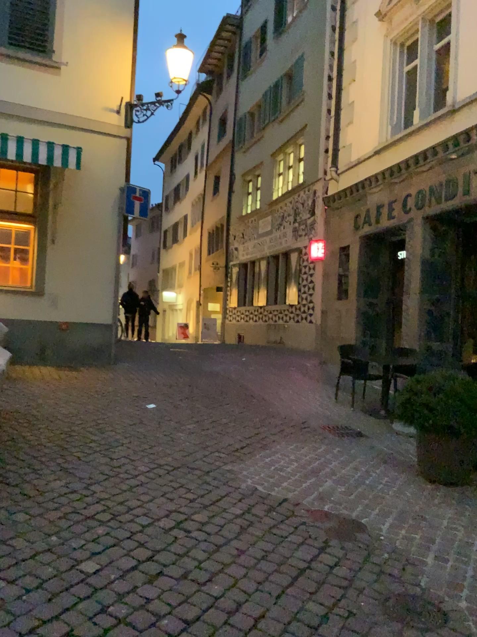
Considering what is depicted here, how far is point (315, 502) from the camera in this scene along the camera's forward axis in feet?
11.9

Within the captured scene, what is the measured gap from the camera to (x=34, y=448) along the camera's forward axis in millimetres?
4102

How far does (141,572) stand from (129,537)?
1.11 ft

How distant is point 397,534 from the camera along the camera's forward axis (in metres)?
3.24

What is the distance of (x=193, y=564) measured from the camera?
8.72ft

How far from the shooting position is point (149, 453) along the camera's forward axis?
4297 mm

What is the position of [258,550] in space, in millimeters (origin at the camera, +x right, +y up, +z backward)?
(114, -1300, -2881)

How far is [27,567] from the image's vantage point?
8.05 ft

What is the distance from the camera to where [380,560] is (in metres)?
2.92

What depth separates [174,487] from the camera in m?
3.62

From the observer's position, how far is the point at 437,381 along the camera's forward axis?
173 inches

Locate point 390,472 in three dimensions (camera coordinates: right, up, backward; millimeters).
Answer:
(1277, -1348, -4418)

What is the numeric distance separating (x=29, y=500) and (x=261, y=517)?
141 centimetres

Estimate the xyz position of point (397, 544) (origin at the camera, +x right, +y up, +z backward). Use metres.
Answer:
(0.94, -1.38, -3.11)
